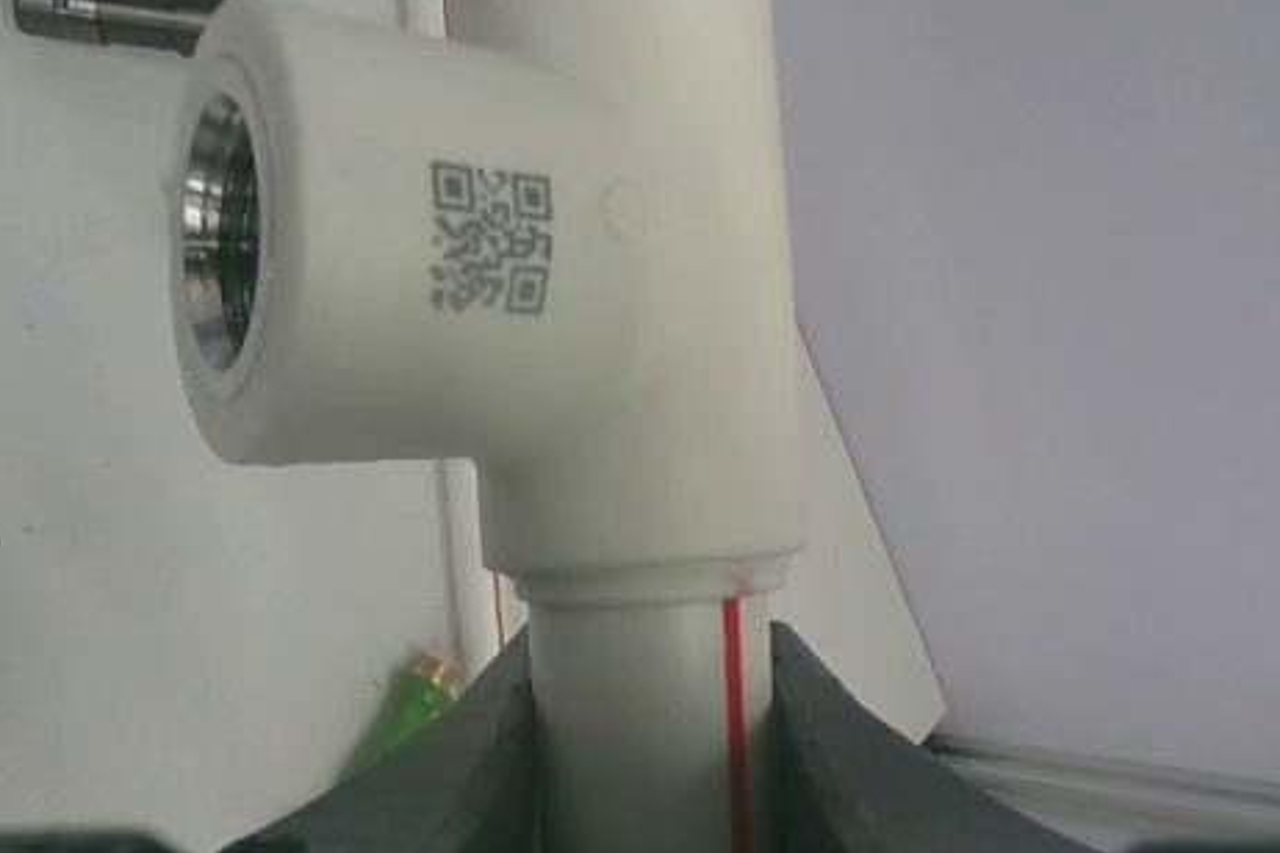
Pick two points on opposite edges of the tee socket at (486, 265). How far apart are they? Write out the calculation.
Real size ≈ 6.1 cm
Edge pixels: (172, 293), (788, 240)
Size in the image = √((788 - 172)² + (293 - 240)²) = 618 px
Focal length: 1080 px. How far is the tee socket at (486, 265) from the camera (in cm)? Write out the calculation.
Distance from the camera = focal length · real size / size in the image = 1080 · 6.1 / 618 = 10.7 cm
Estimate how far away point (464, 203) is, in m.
0.088
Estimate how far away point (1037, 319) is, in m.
0.596
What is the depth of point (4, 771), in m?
0.398
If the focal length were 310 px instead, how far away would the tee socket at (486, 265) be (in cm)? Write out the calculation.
Distance from the camera = focal length · real size / size in the image = 310 · 6.1 / 618 = 3.1 cm
